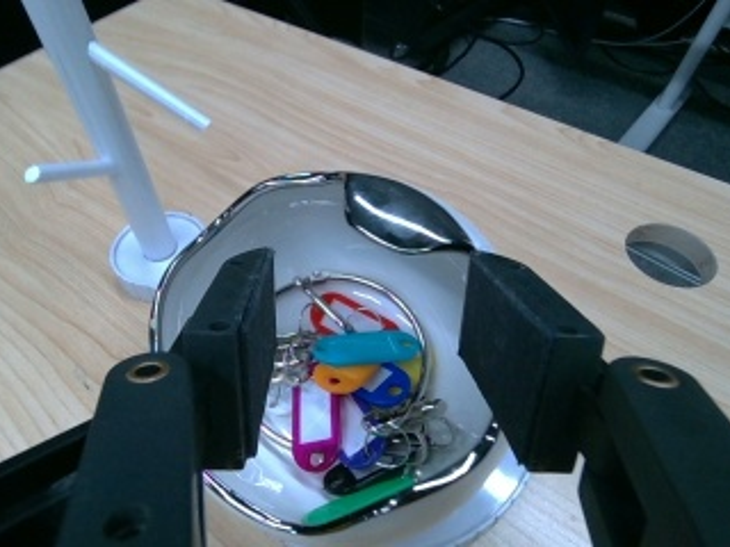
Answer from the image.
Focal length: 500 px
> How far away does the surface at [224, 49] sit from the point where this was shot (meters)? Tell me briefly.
The surface at [224, 49] appears at a camera distance of 0.446 meters.
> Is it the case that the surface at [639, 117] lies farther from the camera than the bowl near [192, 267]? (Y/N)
Y
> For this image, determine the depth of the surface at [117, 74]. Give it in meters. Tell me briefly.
The surface at [117, 74] is at a depth of 0.191 meters.
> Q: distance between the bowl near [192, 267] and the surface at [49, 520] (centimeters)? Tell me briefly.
The real-world distance between the bowl near [192, 267] and the surface at [49, 520] is approximately 13.8 centimeters.
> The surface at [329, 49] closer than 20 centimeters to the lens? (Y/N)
N
